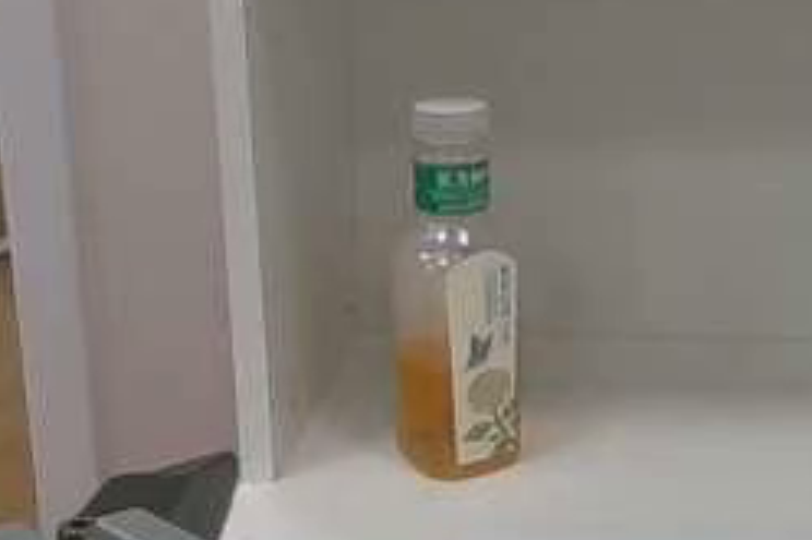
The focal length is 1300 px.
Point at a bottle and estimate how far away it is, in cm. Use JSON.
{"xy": [456, 286], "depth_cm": 67.3}
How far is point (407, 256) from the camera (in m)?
0.625
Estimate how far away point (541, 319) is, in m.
0.916
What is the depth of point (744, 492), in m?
0.687
